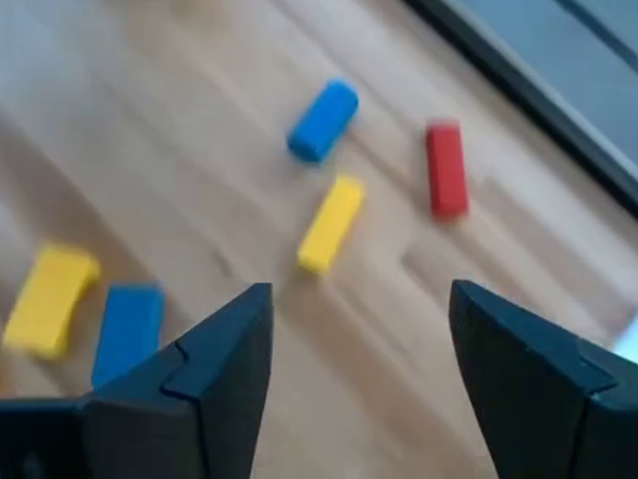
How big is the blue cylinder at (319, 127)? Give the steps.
Real size ≈ 7.2 cm
Opposite edges: (297, 158), (350, 87)
Size in the image = √((350 - 297)² + (158 - 87)²) = 89 px
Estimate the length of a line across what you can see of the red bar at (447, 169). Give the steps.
Real size ≈ 3.1 cm
Opposite edges: (427, 172), (466, 168)
Size in the image = √((466 - 427)² + (172 - 168)²) = 39 px
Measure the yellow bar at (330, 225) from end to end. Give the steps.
Real size ≈ 7.9 cm
Opposite edges: (307, 271), (356, 178)
Size in the image = √((356 - 307)² + (271 - 178)²) = 105 px
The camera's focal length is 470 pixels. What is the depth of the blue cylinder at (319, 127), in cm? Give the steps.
Distance = focal length × real size / size in the image = 470 × 7.2 / 89 = 38.0 cm
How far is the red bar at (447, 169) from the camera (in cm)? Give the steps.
Distance = focal length × real size / size in the image = 470 × 3.1 / 39 = 37.4 cm
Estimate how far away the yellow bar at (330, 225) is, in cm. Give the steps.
Distance = focal length × real size / size in the image = 470 × 7.9 / 105 = 35.4 cm
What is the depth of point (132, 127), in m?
0.36
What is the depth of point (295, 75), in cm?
39.5
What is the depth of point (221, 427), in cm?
6.8
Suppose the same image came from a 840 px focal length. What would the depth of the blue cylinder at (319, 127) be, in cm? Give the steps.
Distance = focal length × real size / size in the image = 840 × 7.2 / 89 = 68.0 cm
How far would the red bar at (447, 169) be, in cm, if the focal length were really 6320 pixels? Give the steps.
Distance = focal length × real size / size in the image = 6320 × 3.1 / 39 = 502.4 cm
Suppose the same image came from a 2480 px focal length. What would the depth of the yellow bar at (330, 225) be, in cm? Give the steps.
Distance = focal length × real size / size in the image = 2480 × 7.9 / 105 = 186.6 cm
